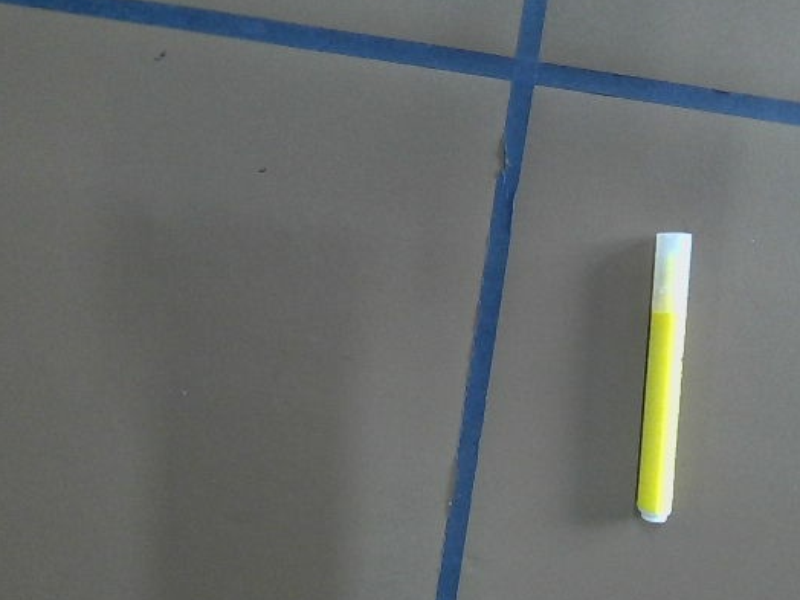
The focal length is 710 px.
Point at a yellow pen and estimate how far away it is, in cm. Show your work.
Pixel: (663, 376)
Edge pixels: (652, 523), (674, 232)
Apparent size = √((674 - 652)² + (523 - 232)²) = 292 px
Actual size ≈ 13.4 cm
Distance = focal length · actual size / apparent size = 710 · 13.4 / 292 = 32.6 cm
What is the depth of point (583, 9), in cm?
31.4
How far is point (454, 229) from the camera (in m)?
0.322
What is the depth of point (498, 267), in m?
0.324
